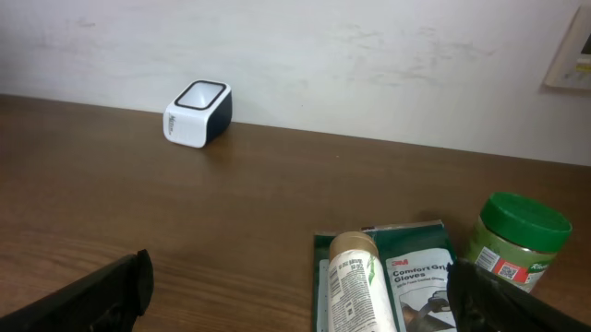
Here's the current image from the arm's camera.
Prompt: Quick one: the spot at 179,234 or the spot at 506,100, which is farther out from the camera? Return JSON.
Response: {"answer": "spot at 506,100"}

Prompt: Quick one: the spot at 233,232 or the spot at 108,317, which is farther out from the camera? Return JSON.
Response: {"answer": "spot at 233,232"}

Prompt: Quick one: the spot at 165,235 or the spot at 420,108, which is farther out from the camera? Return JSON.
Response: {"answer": "spot at 420,108"}

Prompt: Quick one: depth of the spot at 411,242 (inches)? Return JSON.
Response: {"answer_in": 12.4}

